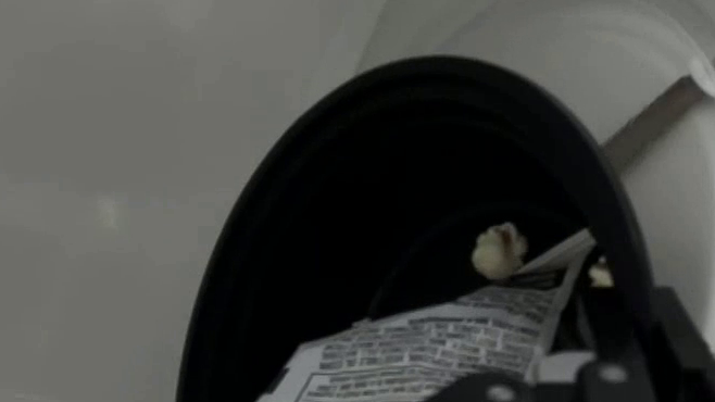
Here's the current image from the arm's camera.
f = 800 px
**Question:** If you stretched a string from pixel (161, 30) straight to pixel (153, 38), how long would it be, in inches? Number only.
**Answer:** 0.2

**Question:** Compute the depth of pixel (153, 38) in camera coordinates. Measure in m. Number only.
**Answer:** 0.402

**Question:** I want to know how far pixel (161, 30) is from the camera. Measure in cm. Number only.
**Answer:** 40.2

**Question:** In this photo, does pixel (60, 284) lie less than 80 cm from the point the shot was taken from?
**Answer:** yes

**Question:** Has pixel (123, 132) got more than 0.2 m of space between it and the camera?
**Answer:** yes

